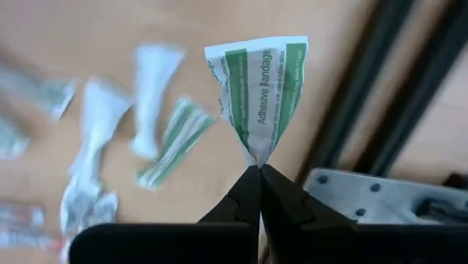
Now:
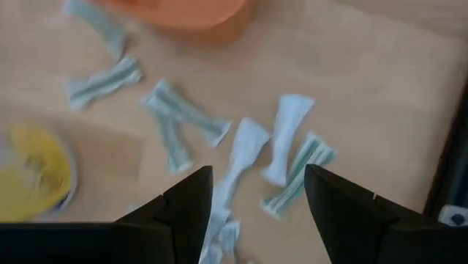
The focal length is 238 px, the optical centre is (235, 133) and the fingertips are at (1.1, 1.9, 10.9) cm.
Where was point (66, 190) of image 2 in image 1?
out of view
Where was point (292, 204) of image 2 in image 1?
[171, 174]
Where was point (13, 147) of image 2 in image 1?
out of view
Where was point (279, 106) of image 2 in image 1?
[137, 60]
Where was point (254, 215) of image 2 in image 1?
[129, 188]
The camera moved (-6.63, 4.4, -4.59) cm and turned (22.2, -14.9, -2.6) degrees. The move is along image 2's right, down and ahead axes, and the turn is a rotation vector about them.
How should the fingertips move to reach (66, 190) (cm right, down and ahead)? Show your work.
Match in image 1: out of view, so can't triangulate
Estimated depth ≈ 25.4 cm
Right of the camera ≈ -18.2 cm
Down from the camera ≈ 6.2 cm
Offset = (right, down, depth) − fingertips = (-18.2, 6.2, 25.4) − (1.1, 1.9, 10.9) = (-19.3, 4.3, 14.5) cm
If I closed now, would that point be between the fingertips? no
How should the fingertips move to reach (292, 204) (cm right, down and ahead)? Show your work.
Match in image 1: (171, 174)
Lens distortion: small
Corrected for the turn = (171, 174) rotated by (-22.2, 14.9, 2.6) degrees = (226, 276)
Parallax in y = 276 − 204 = 72 px
Pixels from centre = 276 − 133 = 143 px
Depth = (focal length × move down − pixels from centre × move ahead) / parallax = (238 × 4.4 − 143 × (-4.59)) / 72 = (1047.2 − (-656.37)) / 72 = 1703.57 / 72 = 23.7 cm
Right of the camera = (x − centre x) × depth / focal length = (292 − 235) × 23.7 / 238 = 5.7 cm
Down from the camera = (y − centre y) × depth / focal length = (204 − 133) × 23.7 / 238 = 7.1 cm
Offset = (right, down, depth) − fingertips = (5.7, 7.1, 23.7) − (1.1, 1.9, 10.9) = (4.6, 5.2, 12.8) cm
If I closed now, would that point be between the fingertips? no
